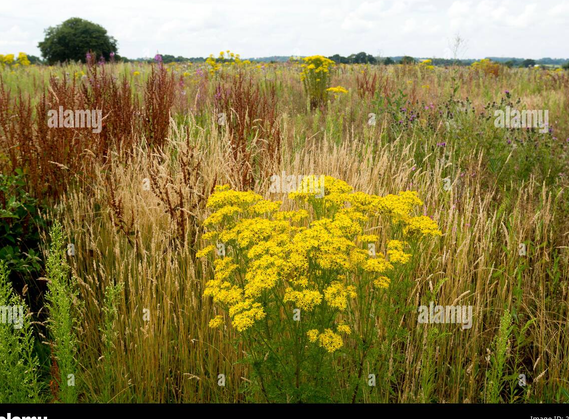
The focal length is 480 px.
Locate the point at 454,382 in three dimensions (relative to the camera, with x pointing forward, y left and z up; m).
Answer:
(2.65, -0.94, -0.96)

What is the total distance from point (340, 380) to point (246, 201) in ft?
3.31

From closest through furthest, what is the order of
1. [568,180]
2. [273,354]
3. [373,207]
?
[273,354]
[373,207]
[568,180]

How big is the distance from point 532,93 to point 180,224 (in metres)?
9.29

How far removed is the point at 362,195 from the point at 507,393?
1.55m

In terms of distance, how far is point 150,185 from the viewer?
3.79 m

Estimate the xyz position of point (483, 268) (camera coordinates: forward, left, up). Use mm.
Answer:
(2981, -1243, -366)

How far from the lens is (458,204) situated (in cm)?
408

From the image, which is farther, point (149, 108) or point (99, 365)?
point (149, 108)

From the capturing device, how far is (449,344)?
9.11 ft

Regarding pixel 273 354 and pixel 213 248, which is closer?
pixel 273 354

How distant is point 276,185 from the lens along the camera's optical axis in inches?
152

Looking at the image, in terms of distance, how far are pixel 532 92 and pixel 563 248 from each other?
25.7 ft

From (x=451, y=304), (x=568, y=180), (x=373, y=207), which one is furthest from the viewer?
(x=568, y=180)

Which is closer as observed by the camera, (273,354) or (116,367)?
(273,354)

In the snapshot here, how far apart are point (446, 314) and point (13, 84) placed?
10.5m

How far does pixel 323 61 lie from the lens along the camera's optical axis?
8751mm

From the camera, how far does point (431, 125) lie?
19.3ft

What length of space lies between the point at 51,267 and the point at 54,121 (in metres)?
2.23

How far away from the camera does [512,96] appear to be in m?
9.02

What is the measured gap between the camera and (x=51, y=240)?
11.9 ft

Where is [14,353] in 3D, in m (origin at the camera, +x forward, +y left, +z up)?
(2.21, 1.22, -0.65)

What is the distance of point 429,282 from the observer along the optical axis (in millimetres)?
2815
